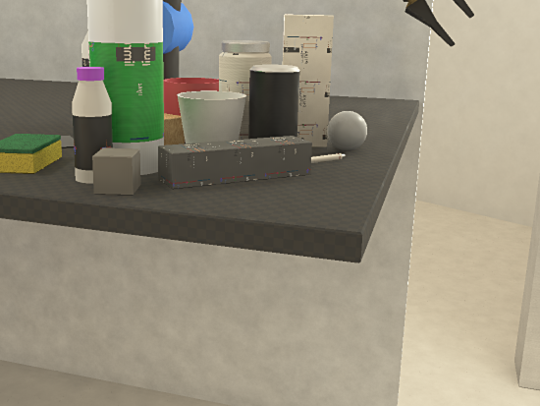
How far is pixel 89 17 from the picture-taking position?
0.76m

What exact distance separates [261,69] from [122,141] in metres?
0.21

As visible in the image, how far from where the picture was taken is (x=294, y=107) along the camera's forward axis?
2.885 feet

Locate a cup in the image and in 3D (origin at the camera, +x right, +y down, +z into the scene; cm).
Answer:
(211, 115), at (-7.4, -11.1, 84.8)

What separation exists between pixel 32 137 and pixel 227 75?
27.6cm

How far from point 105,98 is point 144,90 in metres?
0.05

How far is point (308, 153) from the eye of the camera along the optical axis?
2.671 ft

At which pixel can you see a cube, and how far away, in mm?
[116,171], 703 mm

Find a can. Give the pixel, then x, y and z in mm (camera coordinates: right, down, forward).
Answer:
(273, 100), at (4, -132, 864)

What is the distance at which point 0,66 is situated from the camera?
1797 mm

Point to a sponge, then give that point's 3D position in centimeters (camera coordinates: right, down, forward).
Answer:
[23,153], at (-29.3, -5.8, 78.1)

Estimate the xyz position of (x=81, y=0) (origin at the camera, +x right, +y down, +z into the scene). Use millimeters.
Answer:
(-482, -519, 1685)

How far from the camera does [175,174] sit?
2.418ft

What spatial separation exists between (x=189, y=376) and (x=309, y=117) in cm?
114.4

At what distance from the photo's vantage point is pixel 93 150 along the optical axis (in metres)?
0.74

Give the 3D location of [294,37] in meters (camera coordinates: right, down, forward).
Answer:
(0.034, -0.233, 0.947)

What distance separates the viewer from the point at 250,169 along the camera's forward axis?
781 mm

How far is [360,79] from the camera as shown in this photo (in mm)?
1560
